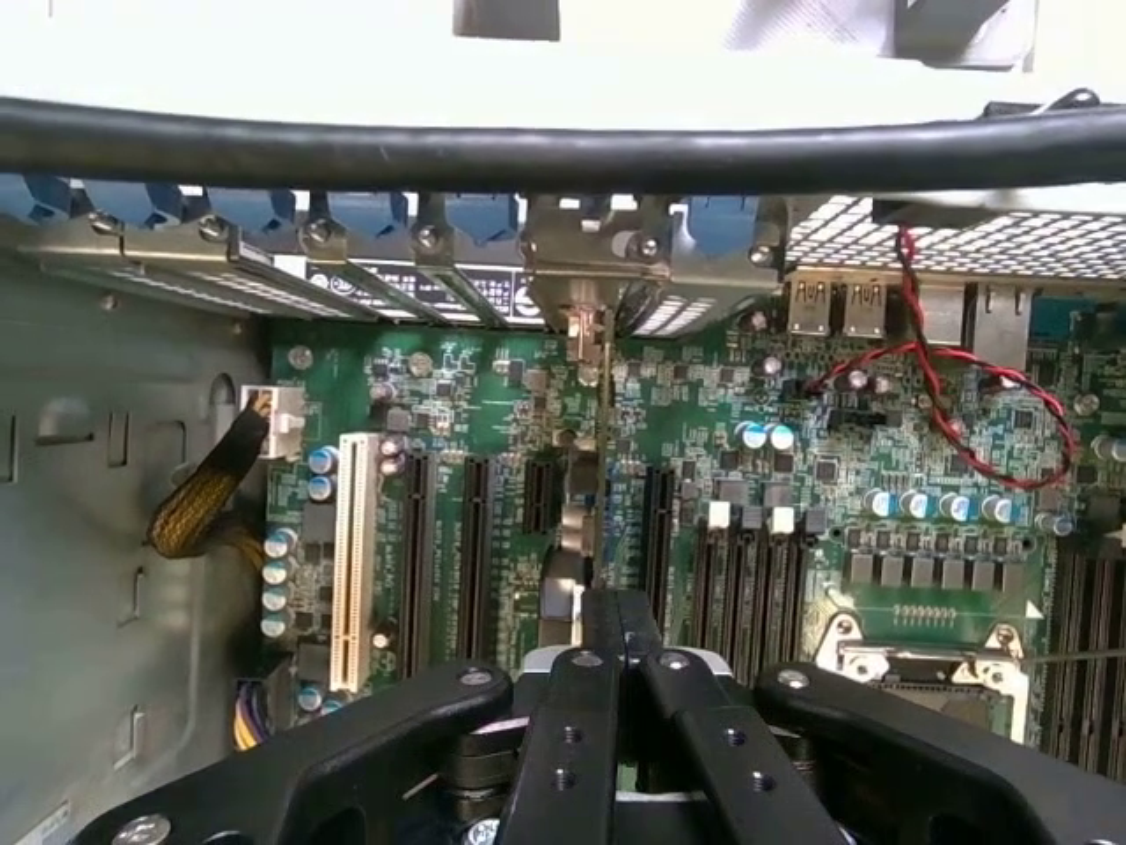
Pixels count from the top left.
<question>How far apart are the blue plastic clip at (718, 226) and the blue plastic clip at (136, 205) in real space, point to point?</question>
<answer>9.9 cm</answer>
